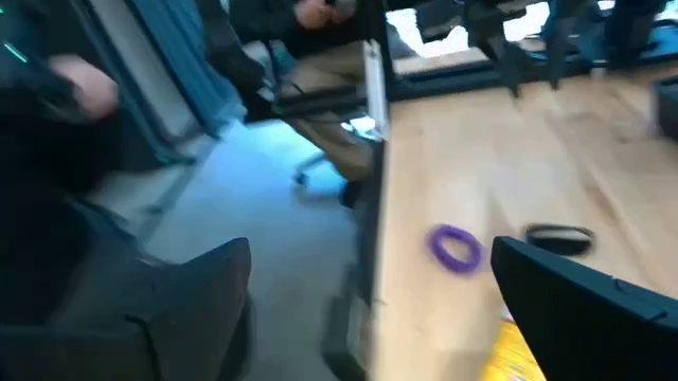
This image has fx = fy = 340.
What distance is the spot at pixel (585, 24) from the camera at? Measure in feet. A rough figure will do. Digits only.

2

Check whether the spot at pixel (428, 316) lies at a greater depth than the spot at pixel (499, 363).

Yes.

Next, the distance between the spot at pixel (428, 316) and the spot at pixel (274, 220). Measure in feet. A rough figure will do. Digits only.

5

